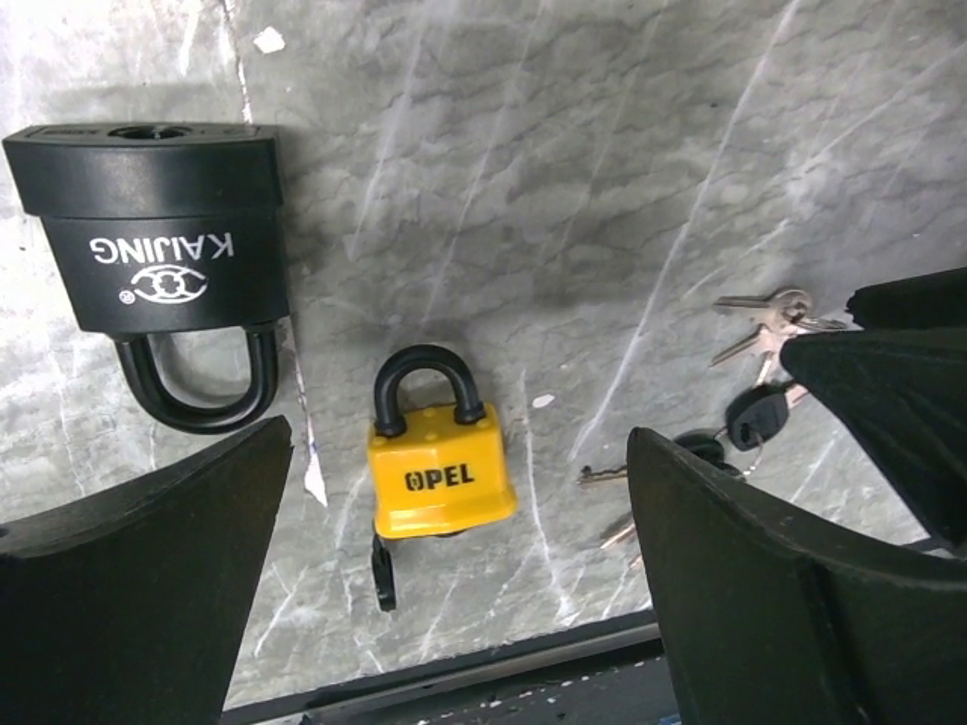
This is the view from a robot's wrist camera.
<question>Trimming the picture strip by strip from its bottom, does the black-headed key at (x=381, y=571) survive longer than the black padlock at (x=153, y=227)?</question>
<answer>no</answer>
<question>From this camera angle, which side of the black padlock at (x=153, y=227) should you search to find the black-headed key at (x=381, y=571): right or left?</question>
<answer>right</answer>
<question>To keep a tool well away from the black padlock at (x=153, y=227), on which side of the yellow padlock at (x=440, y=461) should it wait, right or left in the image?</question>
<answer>right</answer>
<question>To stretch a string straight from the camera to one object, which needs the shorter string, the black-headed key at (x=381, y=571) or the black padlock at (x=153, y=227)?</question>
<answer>the black padlock</answer>
